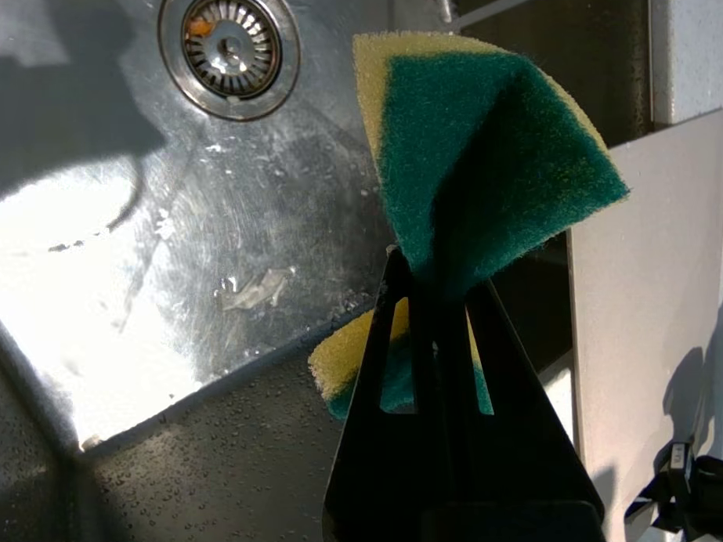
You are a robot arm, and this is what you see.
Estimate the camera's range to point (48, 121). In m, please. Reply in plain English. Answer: Maybe 0.365 m.
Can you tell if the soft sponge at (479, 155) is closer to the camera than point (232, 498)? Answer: yes
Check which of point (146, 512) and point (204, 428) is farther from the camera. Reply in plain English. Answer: Point (204, 428) is farther.
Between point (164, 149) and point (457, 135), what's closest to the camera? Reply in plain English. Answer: Point (457, 135).
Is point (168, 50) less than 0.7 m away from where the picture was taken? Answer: yes
